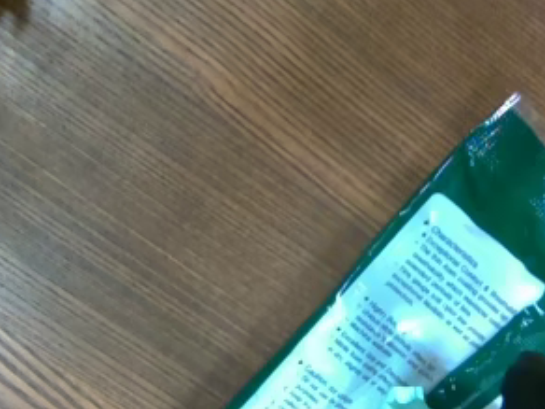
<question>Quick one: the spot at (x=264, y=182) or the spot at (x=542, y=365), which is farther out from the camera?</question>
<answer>spot at (x=264, y=182)</answer>
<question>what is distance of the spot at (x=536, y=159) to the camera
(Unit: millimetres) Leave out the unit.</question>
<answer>234</answer>
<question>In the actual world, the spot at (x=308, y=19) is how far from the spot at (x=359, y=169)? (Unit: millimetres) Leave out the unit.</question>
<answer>60</answer>
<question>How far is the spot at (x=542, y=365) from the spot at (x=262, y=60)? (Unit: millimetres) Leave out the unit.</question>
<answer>163</answer>
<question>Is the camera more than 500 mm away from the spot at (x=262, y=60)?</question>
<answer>Nope</answer>
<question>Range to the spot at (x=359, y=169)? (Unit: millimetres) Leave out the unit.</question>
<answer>240</answer>
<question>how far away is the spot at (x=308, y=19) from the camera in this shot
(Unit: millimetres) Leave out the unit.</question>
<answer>231</answer>
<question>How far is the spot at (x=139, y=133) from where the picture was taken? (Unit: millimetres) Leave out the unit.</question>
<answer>231</answer>
